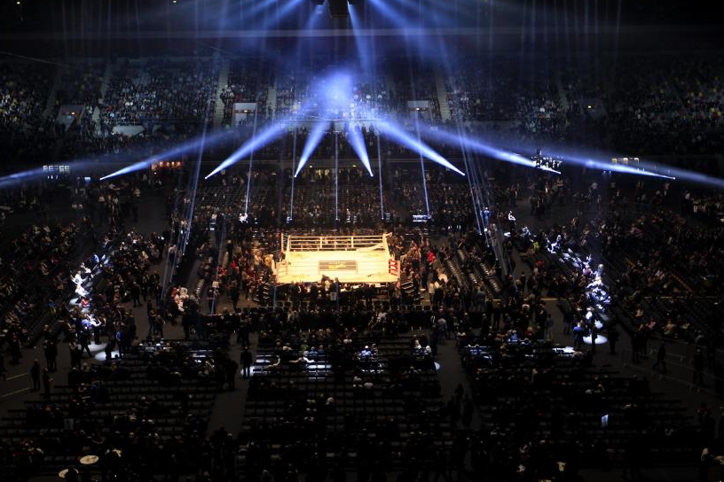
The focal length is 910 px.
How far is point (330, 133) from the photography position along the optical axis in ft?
159

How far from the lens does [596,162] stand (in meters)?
45.2

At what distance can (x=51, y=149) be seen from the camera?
46.4 meters

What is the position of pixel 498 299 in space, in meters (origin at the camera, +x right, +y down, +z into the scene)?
(4.43, 1.89, 29.74)

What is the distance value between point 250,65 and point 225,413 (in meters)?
37.3

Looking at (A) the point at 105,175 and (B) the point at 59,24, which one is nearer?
(A) the point at 105,175

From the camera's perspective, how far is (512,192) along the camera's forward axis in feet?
136

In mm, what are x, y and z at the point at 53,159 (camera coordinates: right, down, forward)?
(-15591, -4107, 45675)

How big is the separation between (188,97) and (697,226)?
96.4 feet

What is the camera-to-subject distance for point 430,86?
53580mm

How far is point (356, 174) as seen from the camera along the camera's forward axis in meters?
44.6

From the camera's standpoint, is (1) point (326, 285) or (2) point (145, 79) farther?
(2) point (145, 79)

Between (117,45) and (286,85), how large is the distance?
1098 cm

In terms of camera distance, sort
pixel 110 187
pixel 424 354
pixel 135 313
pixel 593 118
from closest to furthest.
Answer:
pixel 424 354 → pixel 135 313 → pixel 110 187 → pixel 593 118

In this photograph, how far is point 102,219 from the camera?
127 feet

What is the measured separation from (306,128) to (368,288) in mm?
21026

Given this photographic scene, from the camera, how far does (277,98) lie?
2076 inches

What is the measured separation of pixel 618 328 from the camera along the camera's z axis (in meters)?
27.8

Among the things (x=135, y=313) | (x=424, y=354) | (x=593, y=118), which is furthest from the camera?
(x=593, y=118)

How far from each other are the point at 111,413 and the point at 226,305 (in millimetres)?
9552

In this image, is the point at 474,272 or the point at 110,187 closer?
the point at 474,272

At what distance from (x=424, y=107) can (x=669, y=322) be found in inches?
1080

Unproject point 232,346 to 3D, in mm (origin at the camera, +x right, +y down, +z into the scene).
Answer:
(-3712, 3049, 26069)
